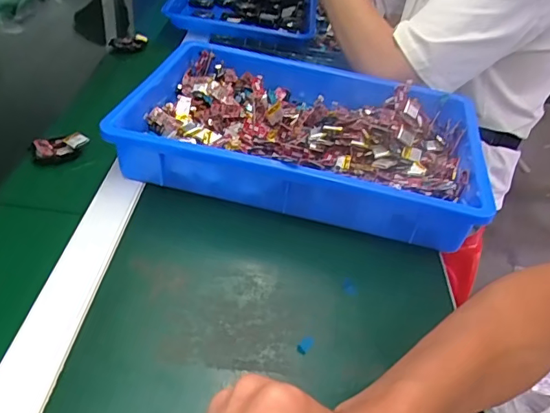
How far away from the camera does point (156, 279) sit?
16.13 inches

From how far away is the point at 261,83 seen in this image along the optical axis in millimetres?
638

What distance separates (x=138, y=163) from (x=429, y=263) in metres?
0.29

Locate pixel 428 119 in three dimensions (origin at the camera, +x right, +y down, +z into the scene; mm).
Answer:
(188, -107, 611)

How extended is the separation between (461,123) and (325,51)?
12.80 inches

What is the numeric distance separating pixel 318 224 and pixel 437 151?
19.7 cm

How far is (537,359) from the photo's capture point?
34.7cm

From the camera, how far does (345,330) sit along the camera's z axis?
39.7cm

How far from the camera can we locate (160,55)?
0.80 meters

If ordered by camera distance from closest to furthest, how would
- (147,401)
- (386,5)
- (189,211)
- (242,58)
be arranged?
(147,401) < (189,211) < (242,58) < (386,5)

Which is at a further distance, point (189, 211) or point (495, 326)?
point (189, 211)

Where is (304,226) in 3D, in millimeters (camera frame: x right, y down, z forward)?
(29, 19, 490)

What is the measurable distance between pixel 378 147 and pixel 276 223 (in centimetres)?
16.0

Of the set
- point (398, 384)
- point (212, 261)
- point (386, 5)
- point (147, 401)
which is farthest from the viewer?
point (386, 5)

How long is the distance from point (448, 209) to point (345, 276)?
0.352 feet

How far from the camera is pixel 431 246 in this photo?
0.47 meters

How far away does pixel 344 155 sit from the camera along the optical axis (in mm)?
549

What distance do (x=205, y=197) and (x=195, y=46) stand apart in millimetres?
245

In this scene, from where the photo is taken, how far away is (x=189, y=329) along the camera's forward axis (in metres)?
0.38

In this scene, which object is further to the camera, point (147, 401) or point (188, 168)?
point (188, 168)

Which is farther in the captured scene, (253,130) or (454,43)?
(454,43)

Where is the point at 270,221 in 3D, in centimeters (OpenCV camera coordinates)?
(-0.5, 1.4, 49.2)

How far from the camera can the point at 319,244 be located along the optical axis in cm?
47.5
